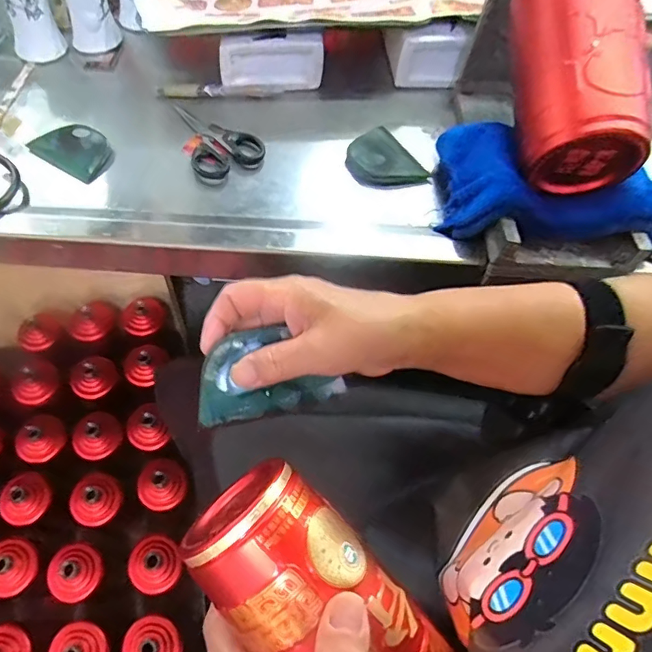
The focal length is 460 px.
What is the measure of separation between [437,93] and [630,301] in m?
0.33

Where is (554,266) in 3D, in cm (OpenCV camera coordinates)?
(16.8, -4.1, 39.2)

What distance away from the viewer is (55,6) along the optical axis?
557 mm

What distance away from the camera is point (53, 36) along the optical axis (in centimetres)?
51.9

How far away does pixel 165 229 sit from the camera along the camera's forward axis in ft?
1.27

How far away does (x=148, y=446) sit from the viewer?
0.71 m

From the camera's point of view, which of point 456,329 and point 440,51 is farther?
point 440,51

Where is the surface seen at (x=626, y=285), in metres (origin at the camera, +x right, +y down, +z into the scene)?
(0.178, -0.021, 0.321)

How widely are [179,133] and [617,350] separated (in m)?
0.42

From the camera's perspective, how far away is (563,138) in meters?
0.37

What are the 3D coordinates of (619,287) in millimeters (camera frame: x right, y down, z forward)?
(174, -20, 319)

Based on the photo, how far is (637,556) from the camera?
0.616 feet

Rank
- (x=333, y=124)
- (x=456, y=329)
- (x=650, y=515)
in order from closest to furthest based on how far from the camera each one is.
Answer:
(x=650, y=515), (x=456, y=329), (x=333, y=124)

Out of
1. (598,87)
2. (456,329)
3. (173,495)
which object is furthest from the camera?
(173,495)

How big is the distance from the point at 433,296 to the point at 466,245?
5.05 inches

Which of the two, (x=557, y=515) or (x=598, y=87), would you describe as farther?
(x=598, y=87)

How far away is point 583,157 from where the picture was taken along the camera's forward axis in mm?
374

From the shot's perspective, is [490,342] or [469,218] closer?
[490,342]

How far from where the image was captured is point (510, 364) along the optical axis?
0.30m

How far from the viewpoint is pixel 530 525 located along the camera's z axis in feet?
0.78

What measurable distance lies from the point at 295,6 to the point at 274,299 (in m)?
0.40

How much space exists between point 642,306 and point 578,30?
20.4 cm

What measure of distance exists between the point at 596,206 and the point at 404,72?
24.9 cm
